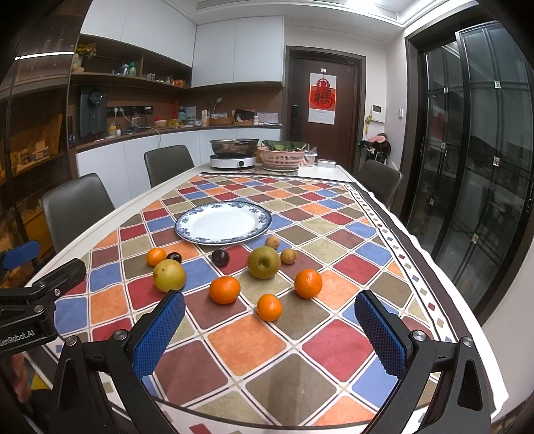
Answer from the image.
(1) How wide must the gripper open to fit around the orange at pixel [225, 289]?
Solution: It measures about 4.0 centimeters.
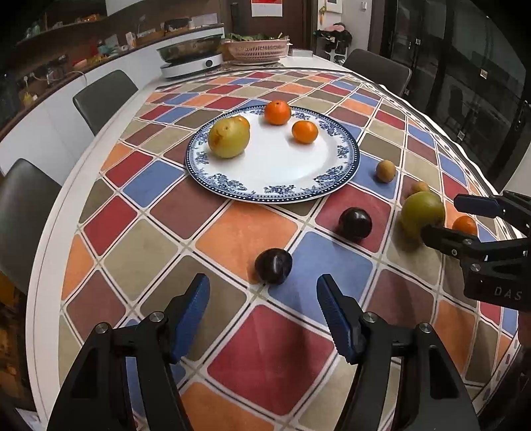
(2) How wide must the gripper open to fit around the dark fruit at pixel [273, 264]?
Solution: It measures about 2.5 centimeters.
